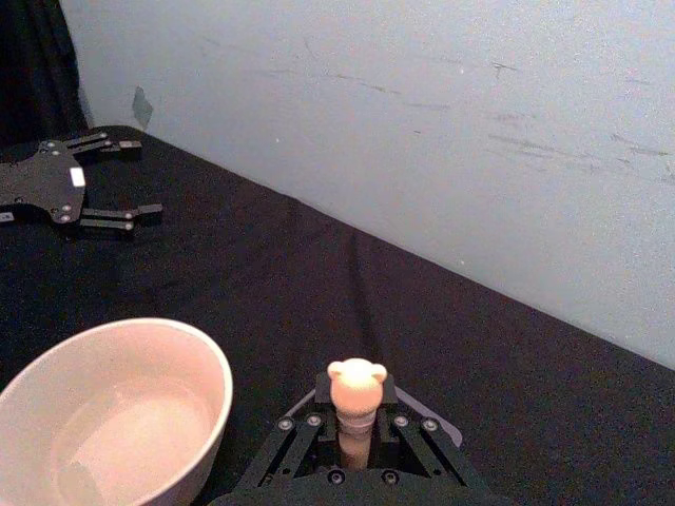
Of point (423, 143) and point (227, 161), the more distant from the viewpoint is point (227, 161).
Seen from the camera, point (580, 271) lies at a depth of 39.7 cm.
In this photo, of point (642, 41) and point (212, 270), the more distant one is point (212, 270).
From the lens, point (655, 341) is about 38.2 cm away.
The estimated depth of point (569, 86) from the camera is 33.8 cm.
